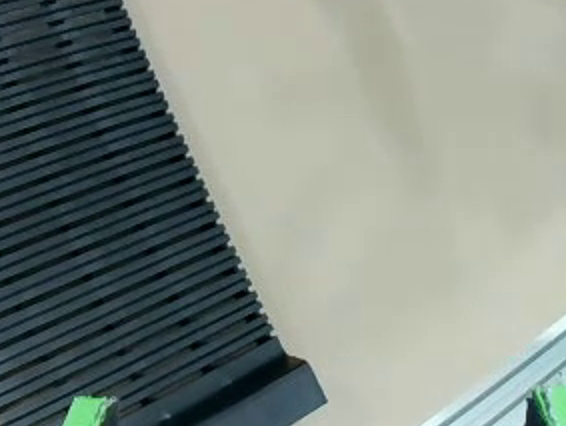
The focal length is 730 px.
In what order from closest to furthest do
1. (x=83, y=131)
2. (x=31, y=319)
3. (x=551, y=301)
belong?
(x=31, y=319) < (x=83, y=131) < (x=551, y=301)

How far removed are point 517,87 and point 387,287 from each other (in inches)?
10.04

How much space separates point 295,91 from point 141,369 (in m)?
0.236

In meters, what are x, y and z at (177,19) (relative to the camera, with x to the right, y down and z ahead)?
(-0.076, -0.137, 0.500)

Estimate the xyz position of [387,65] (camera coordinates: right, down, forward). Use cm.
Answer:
(8.4, -12.0, 57.8)

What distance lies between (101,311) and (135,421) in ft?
0.214

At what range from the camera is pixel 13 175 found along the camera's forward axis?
0.400 meters

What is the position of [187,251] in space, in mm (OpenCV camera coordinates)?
(-58, 23, 437)

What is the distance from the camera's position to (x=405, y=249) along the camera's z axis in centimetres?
54.1

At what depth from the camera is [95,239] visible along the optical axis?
41.3 centimetres

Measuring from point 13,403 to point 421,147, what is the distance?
0.364 metres

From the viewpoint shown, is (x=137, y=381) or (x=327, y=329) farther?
(x=327, y=329)

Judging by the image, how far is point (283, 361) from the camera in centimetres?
44.0

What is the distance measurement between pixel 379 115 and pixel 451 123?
0.244 ft

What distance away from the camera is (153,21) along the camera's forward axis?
19.32 inches

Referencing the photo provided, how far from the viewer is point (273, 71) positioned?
52.6 centimetres

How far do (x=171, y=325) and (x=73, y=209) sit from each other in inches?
3.49

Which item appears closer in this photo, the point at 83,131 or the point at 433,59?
the point at 83,131

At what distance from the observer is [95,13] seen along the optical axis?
1.470ft

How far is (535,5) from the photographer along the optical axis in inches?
27.35

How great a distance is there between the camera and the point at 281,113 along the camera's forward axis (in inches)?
20.44

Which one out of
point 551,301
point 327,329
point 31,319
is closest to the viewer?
point 31,319
